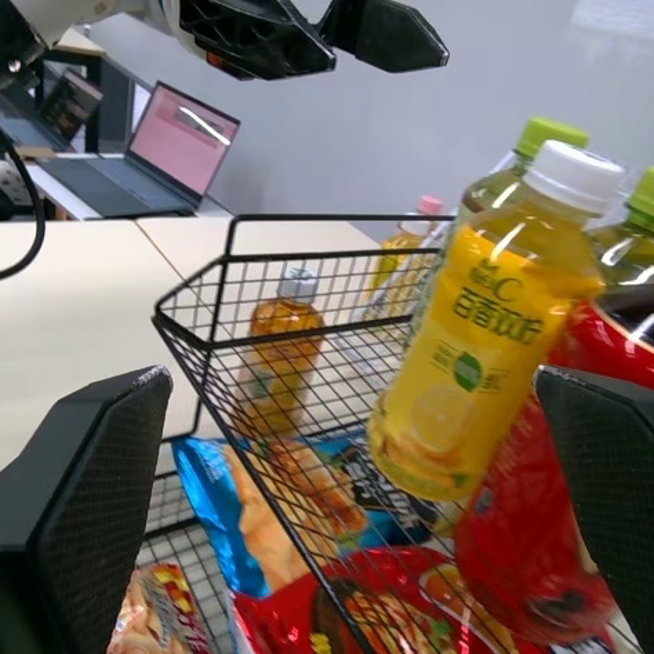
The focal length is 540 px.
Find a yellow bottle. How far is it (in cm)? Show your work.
Position in the image: (519, 268)
Edges: (436, 280), (547, 350)
Apparent size = sqrt((547 - 436)**2 + (350 - 280)**2) = 131 px
Actual size ~ 4.9 cm
Depth = focal length * actual size / apparent size = 540 * 4.9 / 131 = 20.2 cm
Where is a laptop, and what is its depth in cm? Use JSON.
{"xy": [181, 141], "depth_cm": 116.0}
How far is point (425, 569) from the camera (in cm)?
31.5
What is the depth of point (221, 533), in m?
0.322
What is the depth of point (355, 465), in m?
0.379
